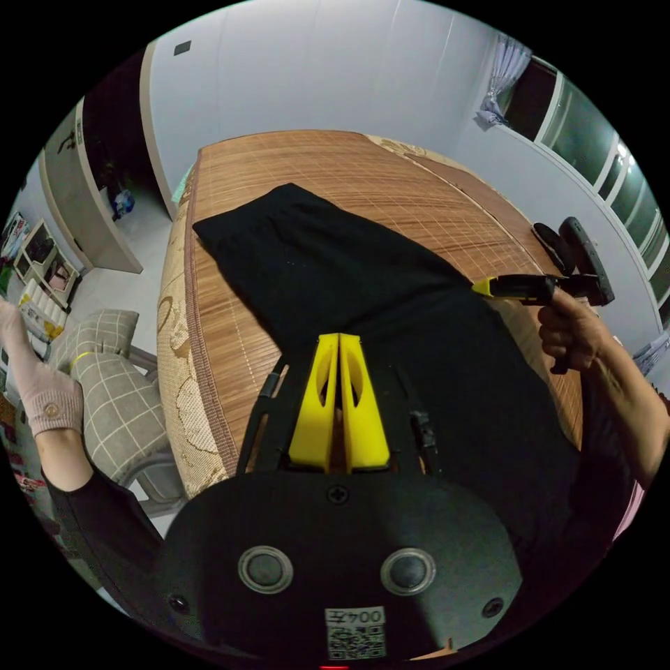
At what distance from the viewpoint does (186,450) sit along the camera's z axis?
6.22 inches

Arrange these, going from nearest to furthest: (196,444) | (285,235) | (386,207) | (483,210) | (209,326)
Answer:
(196,444), (209,326), (285,235), (386,207), (483,210)

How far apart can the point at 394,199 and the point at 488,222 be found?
1.394 feet

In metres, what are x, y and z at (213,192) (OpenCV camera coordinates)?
(-0.302, -0.364, 0.340)

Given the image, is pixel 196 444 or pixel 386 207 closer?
pixel 196 444

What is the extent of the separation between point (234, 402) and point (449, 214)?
2.179 feet

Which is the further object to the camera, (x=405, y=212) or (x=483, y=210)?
(x=483, y=210)

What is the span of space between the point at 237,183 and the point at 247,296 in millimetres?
395

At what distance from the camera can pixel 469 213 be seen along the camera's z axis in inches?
19.54

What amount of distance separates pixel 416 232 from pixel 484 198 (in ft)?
2.77

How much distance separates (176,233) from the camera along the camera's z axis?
0.898ft

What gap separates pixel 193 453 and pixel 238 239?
0.29 meters

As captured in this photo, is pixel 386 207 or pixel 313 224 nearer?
pixel 313 224

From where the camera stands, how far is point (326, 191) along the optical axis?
38.1cm

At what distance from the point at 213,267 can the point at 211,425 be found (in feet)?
0.70

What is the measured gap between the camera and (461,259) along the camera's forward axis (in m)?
0.35

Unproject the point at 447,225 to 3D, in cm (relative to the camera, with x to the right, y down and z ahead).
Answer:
(28.6, -30.3, 41.4)

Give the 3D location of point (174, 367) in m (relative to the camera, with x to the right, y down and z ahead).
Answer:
(-0.197, 0.031, 0.188)

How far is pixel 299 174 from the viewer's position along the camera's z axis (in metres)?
0.41

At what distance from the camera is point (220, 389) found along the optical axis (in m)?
0.18

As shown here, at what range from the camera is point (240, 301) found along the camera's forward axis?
0.23 metres

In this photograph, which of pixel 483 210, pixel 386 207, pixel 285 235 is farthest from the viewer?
pixel 483 210

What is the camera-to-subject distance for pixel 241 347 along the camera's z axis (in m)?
0.20
